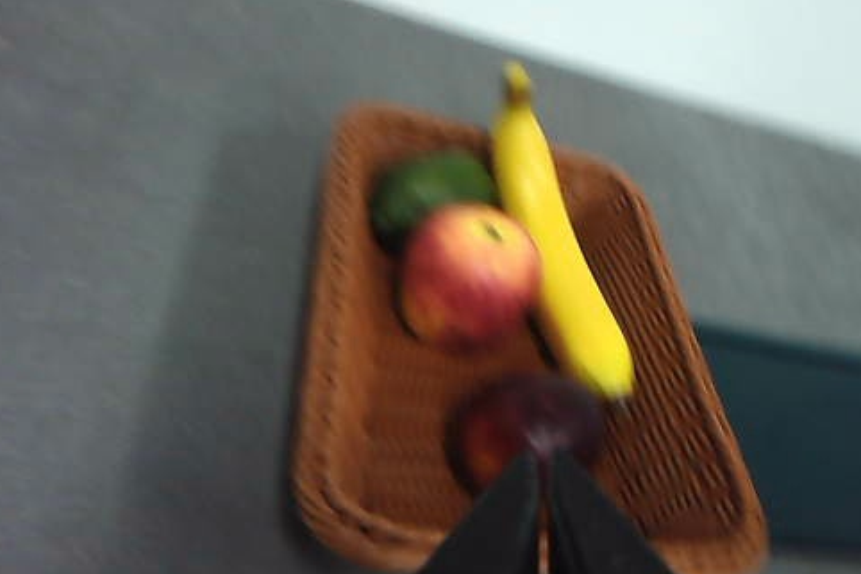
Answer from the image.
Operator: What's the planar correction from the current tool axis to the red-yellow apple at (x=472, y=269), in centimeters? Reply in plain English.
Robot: The in-plane displacement from the gripper axis to the red-yellow apple at (x=472, y=269) amounts to 3.5 centimetres left and 5.7 centimetres down.
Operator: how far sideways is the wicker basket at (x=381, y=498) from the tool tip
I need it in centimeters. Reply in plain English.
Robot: 7.0 centimetres left, approximately.
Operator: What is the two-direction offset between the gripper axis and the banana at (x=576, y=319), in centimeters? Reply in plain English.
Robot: In the tool frame, pointing the fingers straight at the banana at (x=576, y=319) calls for a shift of 1.6 centimetres right and 9.5 centimetres down.
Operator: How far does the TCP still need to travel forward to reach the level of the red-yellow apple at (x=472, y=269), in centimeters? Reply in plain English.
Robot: About 25.2 centimetres along the axis.
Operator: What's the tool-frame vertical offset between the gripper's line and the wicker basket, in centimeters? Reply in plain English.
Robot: Approximately 13.6 centimetres down.
